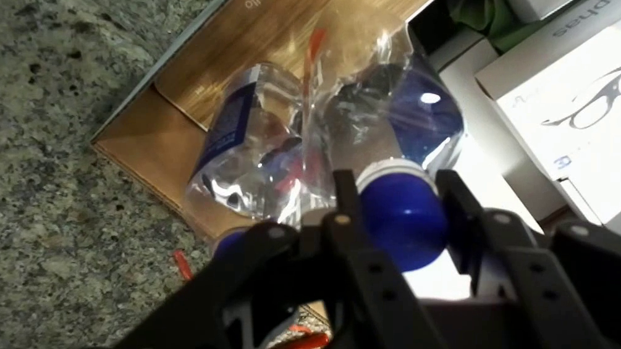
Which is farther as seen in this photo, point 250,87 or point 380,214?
point 250,87

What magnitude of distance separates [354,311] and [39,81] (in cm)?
36.9

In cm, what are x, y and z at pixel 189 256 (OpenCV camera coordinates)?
(-12.3, 8.2, 46.5)

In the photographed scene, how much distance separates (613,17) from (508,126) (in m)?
0.088

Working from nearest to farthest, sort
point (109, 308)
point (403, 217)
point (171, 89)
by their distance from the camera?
1. point (403, 217)
2. point (171, 89)
3. point (109, 308)

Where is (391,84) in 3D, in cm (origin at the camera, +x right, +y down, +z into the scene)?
(3.4, -3.8, 19.1)

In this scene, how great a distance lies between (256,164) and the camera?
0.689 feet

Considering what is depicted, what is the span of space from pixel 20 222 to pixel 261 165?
0.338m

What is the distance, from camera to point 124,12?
1.344 feet

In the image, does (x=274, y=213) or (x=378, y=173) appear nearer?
(x=378, y=173)

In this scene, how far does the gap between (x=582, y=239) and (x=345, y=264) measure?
0.064 metres

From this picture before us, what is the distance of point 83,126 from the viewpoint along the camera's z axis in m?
0.386

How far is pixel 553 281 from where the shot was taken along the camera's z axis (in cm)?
9.3

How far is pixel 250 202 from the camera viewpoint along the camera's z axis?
21.6 cm

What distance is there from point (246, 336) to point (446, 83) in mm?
273

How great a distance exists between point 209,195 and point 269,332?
115mm

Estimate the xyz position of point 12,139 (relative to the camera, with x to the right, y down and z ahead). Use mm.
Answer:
(-254, -30, 389)

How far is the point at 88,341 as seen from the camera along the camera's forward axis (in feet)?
1.715

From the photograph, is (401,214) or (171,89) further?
(171,89)

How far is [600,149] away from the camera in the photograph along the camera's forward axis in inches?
11.83

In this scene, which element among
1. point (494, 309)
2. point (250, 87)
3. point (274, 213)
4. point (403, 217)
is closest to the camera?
point (494, 309)

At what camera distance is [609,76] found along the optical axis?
0.275m

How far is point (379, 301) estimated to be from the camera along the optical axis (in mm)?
88
